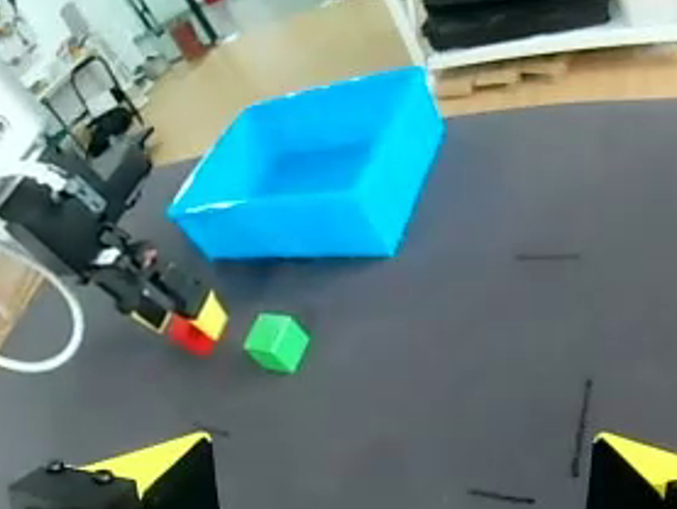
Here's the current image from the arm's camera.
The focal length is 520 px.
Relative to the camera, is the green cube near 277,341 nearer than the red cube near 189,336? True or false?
True.

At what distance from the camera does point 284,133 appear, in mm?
I'd estimate 559 mm.

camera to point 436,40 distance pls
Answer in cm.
Somewhere near 186 cm.

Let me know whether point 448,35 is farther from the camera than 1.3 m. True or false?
True.

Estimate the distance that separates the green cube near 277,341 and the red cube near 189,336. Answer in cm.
They're about 11 cm apart.

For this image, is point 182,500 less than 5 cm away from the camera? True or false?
False.

